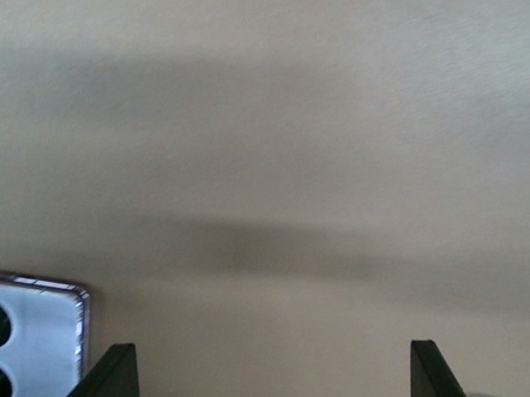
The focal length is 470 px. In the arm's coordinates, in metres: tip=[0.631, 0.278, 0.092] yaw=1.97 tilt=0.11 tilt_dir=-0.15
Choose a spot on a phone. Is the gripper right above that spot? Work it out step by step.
Phone: at (18, 328)
Going straight down, the gripper lands at: (293, 254)
Gap right in the picture ≈ -0.150 m
Gap up in the picture ≈ -0.037 m
Picture right, in the arm's axes = (cos(yaw), sin(yaw)) = (cos(1.97), sin(1.97)) = (-0.389, 0.921)
Picture up, in the arm's axes = (-sin(yaw), cos(yaw)) = (-0.921, -0.389)
Move = gap right · picture right + gap up · picture up = -0.150 · (-0.389, 0.921) + (-0.037) · (-0.921, -0.389) = (0.092, -0.124) m
Target = tip + move = (0.631, 0.278) + (0.092, -0.124) = (0.723, 0.154) m
Distance to move = √(0.092² + (-0.124)²) = 0.154 m
Lined up (within 0.02 m)? 0.154 ≥ 0.02, so no
